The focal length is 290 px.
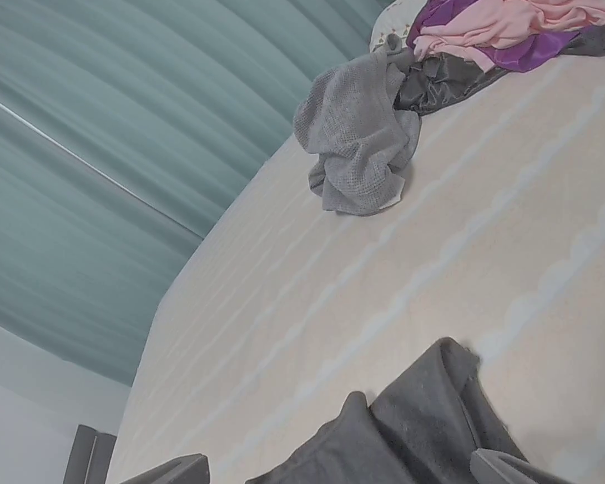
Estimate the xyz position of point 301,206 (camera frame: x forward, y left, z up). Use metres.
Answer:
(0.509, 0.003, 0.062)

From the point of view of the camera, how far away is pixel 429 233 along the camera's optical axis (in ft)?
0.748

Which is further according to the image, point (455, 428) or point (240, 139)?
point (240, 139)

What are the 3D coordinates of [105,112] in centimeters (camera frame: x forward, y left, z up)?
(128.1, 96.6, 68.4)

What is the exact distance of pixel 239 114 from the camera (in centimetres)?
140.3

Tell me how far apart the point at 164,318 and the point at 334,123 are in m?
1.030

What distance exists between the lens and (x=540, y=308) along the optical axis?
0.404 ft

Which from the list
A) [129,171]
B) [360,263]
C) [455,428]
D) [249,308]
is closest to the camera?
[455,428]

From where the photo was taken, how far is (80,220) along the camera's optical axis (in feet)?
4.886

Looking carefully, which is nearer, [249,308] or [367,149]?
[367,149]

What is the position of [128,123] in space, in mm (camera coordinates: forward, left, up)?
(1330, 857, 620)

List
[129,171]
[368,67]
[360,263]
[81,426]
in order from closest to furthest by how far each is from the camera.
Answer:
[360,263] < [368,67] < [129,171] < [81,426]

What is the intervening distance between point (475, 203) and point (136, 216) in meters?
1.713

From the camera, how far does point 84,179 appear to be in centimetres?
140.1

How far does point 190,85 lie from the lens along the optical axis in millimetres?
1305

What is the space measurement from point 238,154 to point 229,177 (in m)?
0.129

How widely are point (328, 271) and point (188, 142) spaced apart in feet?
4.513

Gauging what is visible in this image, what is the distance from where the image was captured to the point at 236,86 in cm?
134.2

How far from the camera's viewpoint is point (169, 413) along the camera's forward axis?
1.473ft

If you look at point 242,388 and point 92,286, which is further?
point 92,286

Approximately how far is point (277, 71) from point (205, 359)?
4.404 ft

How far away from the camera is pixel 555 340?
10.6 centimetres

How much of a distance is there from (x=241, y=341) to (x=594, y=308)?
14.96 inches
